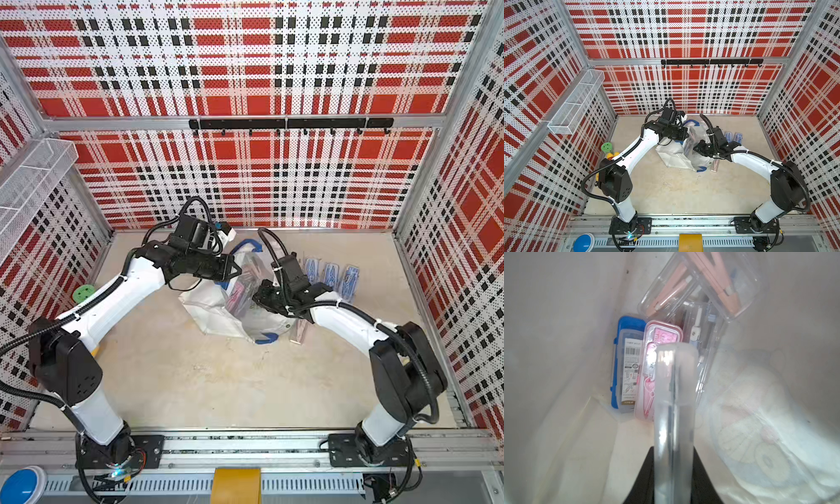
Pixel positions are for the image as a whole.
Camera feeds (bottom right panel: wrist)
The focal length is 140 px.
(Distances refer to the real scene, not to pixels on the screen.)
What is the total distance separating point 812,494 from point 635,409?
20.0cm

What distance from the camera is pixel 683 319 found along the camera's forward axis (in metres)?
0.182

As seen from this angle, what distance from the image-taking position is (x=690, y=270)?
155 mm

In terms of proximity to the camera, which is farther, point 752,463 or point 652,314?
point 652,314

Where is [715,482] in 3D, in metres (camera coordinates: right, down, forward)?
(0.043, 0.097, 0.143)

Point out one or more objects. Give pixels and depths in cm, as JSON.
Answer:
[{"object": "blue case", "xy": [625, 361], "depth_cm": 19.4}, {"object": "pink case", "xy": [649, 373], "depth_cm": 19.5}]

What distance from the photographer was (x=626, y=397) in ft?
0.729

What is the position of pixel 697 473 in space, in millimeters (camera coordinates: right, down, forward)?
(13, 45, 73)

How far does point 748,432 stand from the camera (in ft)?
0.474

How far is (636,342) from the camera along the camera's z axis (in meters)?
0.183

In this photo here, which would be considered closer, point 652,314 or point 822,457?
point 822,457

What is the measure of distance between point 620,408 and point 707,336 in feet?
0.561

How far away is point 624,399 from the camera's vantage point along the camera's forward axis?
22.3cm

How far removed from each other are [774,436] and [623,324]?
0.200 m

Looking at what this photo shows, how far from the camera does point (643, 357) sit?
0.187m

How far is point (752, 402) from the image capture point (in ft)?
0.482

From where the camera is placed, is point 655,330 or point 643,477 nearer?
point 643,477

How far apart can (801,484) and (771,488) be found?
0.068 ft
